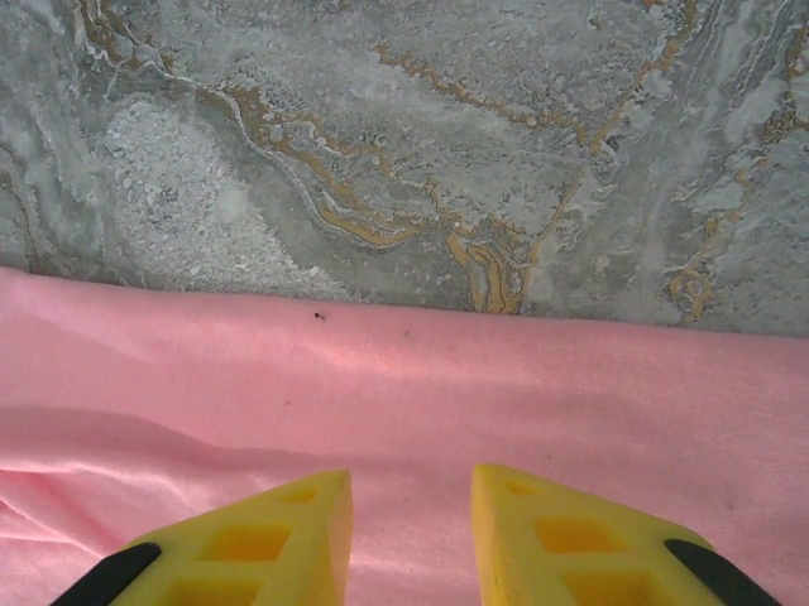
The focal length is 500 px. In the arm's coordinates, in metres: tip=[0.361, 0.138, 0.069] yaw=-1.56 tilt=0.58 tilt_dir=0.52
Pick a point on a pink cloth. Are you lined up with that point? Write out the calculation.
Pink cloth: at (156, 409)
Spot straight below the gripper: (466, 435)
Gap right in the picture ~ -0.108 m
Gap up in the picture ~ 0.005 m
Picture right, in the arm's axes = (cos(yaw), sin(yaw)) = (cos(-1.56), sin(-1.56)) = (0.011, -1.000)
Picture up, in the arm's axes = (-sin(yaw), cos(yaw)) = (1.000, 0.011)
Move = gap right * picture right + gap up * picture up = -0.108 * (0.011, -1.000) + 0.005 * (1.000, 0.011) = (0.004, 0.108) m
Goal = tip + move = (0.361, 0.138) + (0.004, 0.108) = (0.365, 0.246) m
Length of the move = sqrt(0.004**2 + 0.108**2) = 0.108 m
Lined up (within 0.02 m)? 0.108 >= 0.02, so no
